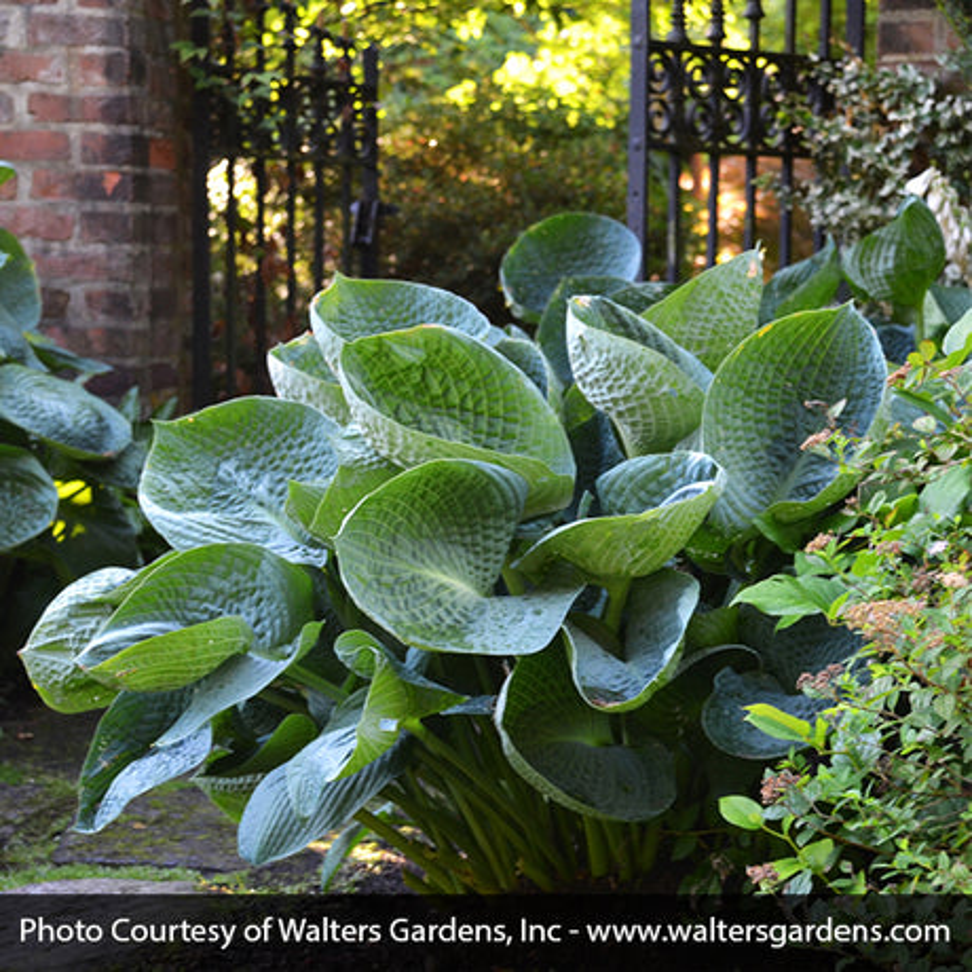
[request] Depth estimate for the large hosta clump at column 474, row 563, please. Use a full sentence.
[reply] From the viewpoint of this photo, the large hosta clump at column 474, row 563 is 205 cm away.
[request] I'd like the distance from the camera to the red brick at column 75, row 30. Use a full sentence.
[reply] The range from the camera to the red brick at column 75, row 30 is 447 cm.
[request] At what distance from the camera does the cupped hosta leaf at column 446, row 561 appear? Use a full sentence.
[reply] Seen from the camera, the cupped hosta leaf at column 446, row 561 lies at a depth of 203 cm.
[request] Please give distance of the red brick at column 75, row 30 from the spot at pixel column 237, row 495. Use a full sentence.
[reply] The red brick at column 75, row 30 and the spot at pixel column 237, row 495 are 247 cm apart.
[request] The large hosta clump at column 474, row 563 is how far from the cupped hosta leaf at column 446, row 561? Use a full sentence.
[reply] The actual distance between the cupped hosta leaf at column 446, row 561 and the large hosta clump at column 474, row 563 is close to 3 cm.
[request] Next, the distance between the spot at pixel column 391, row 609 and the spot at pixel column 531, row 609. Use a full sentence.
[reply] The straight-line distance between the spot at pixel column 391, row 609 and the spot at pixel column 531, row 609 is 15 cm.
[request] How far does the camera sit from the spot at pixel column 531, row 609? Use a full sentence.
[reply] The estimated depth of the spot at pixel column 531, row 609 from the camera is 204 cm.
